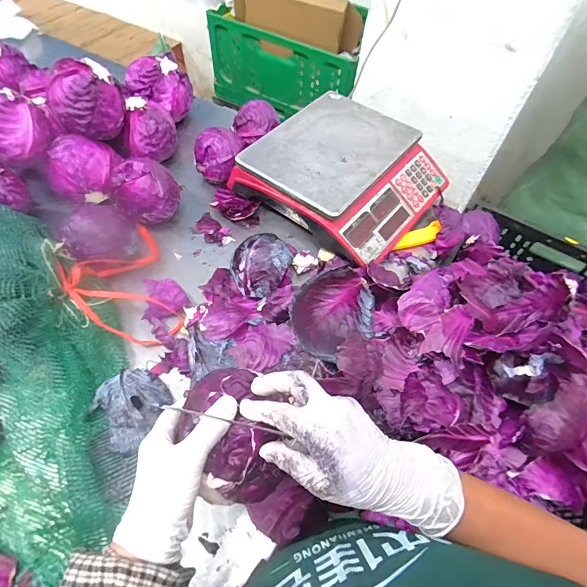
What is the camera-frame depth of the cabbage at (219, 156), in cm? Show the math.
Opposite edges: (219, 127), (219, 185)
Physical span across the view ≈ 11.5 cm
Span in the image = 185 - 127 = 58 px
Focal length ≈ 370 px
Depth = focal length · physical span / span in the image = 370 · 11.5 / 58 = 73.4 cm
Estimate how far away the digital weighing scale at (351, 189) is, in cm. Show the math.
Opposite edges: (268, 132), (417, 224)
Physical span across the view ≈ 32.7 cm
Span in the image = √((417 - 268)² + (224 - 132)²) = 175 px
Depth = focal length · physical span / span in the image = 370 · 32.7 / 175 = 69.1 cm
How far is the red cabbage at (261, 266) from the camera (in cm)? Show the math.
Opposite edges: (283, 241), (241, 292)
Physical span across the view ≈ 10.9 cm
Span in the image = √((283 - 241)² + (292 - 241)²) = 66 px
Depth = focal length · physical span / span in the image = 370 · 10.9 / 66 = 61.1 cm
